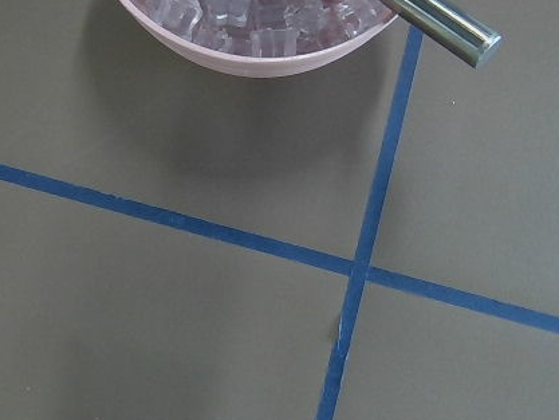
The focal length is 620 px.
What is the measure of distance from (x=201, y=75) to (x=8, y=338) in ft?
0.685

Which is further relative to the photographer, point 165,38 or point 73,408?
point 73,408

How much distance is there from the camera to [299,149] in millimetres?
410

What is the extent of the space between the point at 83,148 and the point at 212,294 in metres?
0.127

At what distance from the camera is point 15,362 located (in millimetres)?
376

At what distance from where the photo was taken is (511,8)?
0.436m

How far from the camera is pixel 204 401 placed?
38.2 cm

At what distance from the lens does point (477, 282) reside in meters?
0.406

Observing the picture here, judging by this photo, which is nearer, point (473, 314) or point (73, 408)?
point (73, 408)

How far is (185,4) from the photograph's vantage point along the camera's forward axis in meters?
0.366

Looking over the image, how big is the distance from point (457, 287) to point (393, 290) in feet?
0.134

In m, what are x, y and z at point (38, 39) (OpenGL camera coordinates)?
(-0.164, 0.116, -0.407)

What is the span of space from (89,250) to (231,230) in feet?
0.300

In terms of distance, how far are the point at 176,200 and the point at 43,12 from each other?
16.1cm

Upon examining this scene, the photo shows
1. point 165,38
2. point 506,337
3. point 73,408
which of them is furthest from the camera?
point 506,337

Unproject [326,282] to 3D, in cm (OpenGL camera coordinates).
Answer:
(2.9, -4.6, -39.8)

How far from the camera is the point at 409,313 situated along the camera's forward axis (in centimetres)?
40.0

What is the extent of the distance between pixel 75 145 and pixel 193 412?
0.185 m

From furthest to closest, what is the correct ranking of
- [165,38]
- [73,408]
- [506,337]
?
[506,337], [73,408], [165,38]

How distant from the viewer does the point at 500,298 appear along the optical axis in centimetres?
40.6

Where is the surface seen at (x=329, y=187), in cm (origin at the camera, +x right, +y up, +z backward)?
(3.2, 1.5, -40.7)

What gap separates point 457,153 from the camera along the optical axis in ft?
1.370

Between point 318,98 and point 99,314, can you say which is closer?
point 99,314
